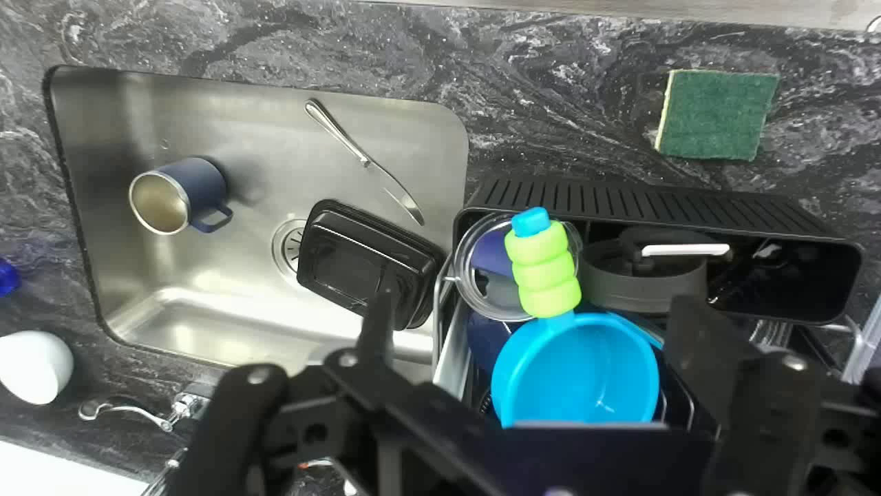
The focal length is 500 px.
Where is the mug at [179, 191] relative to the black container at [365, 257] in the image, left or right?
Left.
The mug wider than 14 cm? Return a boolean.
False
